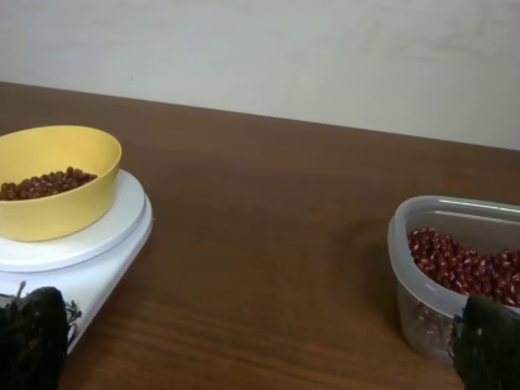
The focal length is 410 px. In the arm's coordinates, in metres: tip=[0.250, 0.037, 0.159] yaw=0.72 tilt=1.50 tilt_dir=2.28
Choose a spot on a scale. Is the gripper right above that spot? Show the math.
Scale: at (56, 250)
Where the gripper would land: below the picture
Gap right in the picture ≈ -0.150 m
Gap up in the picture ≈ 0.166 m
Picture right, in the arm's axes = (cos(yaw), sin(yaw)) = (cos(0.72), sin(0.72)) = (0.752, 0.659)
Picture up, in the arm's axes = (-sin(yaw), cos(yaw)) = (-0.659, 0.752)
Move = gap right · picture right + gap up · picture up = -0.150 · (0.752, 0.659) + 0.166 · (-0.659, 0.752) = (-0.222, 0.026) m
Target = tip + move = (0.250, 0.037) + (-0.222, 0.026) = (0.028, 0.063) m
Length of the move = √((-0.222)² + 0.026²) = 0.224 m
Lined up (within 0.02 m)? 0.224 ≥ 0.02, so no
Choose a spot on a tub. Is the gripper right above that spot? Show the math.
Tub: at (510, 279)
Where the gripper would land: below the picture
Gap right in the picture ≈ 0.183 m
Gap up in the picture ≈ 0.154 m
Picture right, in the arm's axes = (cos(yaw), sin(yaw)) = (cos(0.72), sin(0.72)) = (0.752, 0.659)
Picture up, in the arm's axes = (-sin(yaw), cos(yaw)) = (-0.659, 0.752)
Move = gap right · picture right + gap up · picture up = 0.183 · (0.752, 0.659) + 0.154 · (-0.659, 0.752) = (0.036, 0.236) m
Target = tip + move = (0.250, 0.037) + (0.036, 0.236) = (0.286, 0.273) m
Length of the move = √(0.036² + 0.236²) = 0.239 m
Lined up (within 0.02 m)? 0.239 ≥ 0.02, so no
